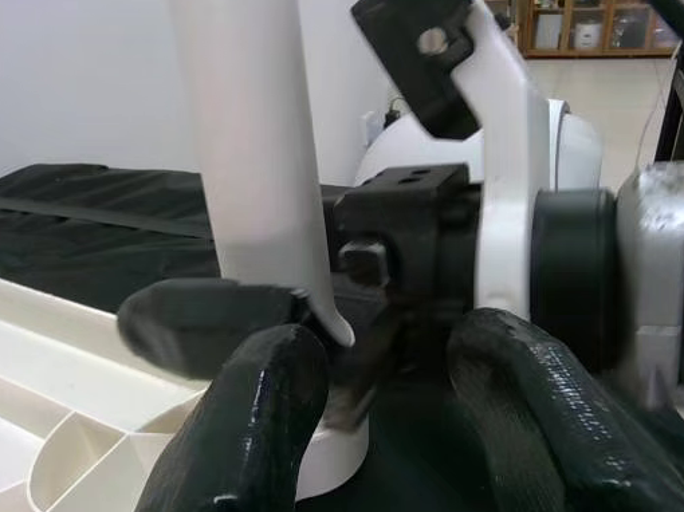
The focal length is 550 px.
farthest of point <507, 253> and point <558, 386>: point <507, 253>
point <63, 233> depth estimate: 18.2 inches
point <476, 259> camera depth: 5.1 inches
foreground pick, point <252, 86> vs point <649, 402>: point <649, 402>
